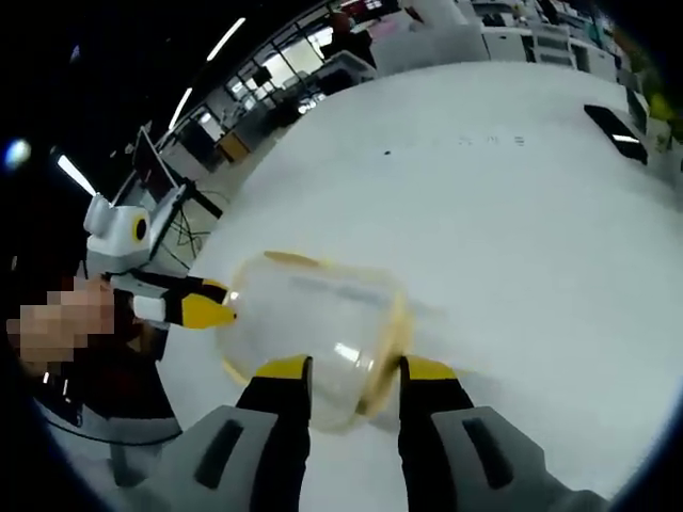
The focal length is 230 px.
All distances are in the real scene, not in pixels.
The distance separating the spot at pixel (194, 323) and the spot at pixel (183, 307) is roughly 1.7 cm.
In camera coordinates, the spot at pixel (501, 150) has a depth of 22.6 cm.
The scene depth at the spot at pixel (493, 111) is 27.4 cm.
